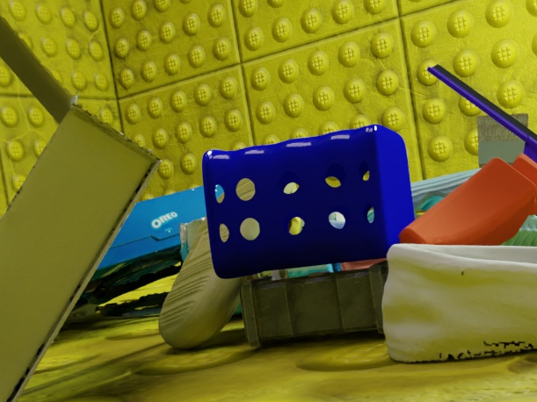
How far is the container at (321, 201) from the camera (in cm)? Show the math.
Edge pixels: (206, 214), (411, 186)
Actual size ≈ 13.4 cm
Apparent size = √((411 − 206)² + (214 − 186)²) = 207 px
Focal length ≈ 810 px
Depth = focal length × actual size / apparent size = 810 × 13.4 / 207 = 52.4 cm
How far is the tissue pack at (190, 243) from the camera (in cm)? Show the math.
Edge pixels: (191, 220), (337, 271)
Actual size ≈ 13.9 cm
Apparent size = √((337 − 191)² + (271 − 220)²) = 155 px
Depth = focal length × actual size / apparent size = 810 × 13.9 / 155 = 72.6 cm
